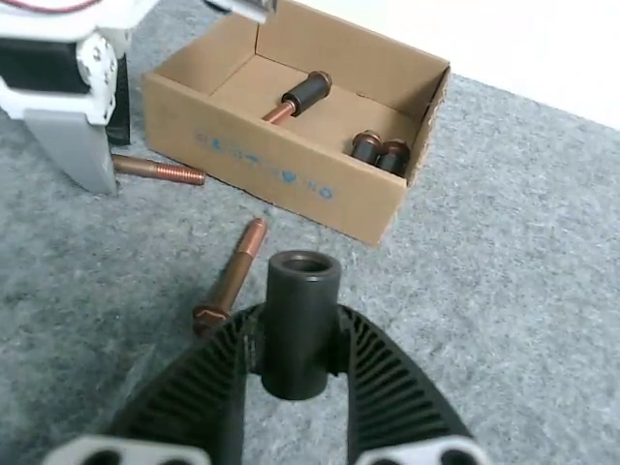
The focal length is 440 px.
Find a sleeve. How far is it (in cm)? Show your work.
Position in the image: (295, 292)
Edge pixels: (293, 400), (305, 250)
Apparent span = √((305 − 293)² + (400 − 250)²) = 150 px
Actual span ≈ 4.2 cm
Depth = focal length × actual span ÷ apparent span = 440 × 4.2 ÷ 150 = 12.3 cm
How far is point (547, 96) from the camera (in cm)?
40.9
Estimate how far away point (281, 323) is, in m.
0.12
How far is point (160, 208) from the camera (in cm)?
24.1
